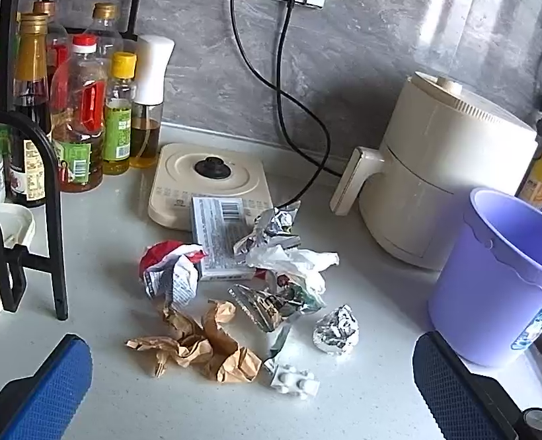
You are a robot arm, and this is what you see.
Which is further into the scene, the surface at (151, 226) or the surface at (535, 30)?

surface at (535, 30)

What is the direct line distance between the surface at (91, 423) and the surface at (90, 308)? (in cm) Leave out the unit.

13.0

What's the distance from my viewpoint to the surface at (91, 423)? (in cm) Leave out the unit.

27.7

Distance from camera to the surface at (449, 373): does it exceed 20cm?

Nope.

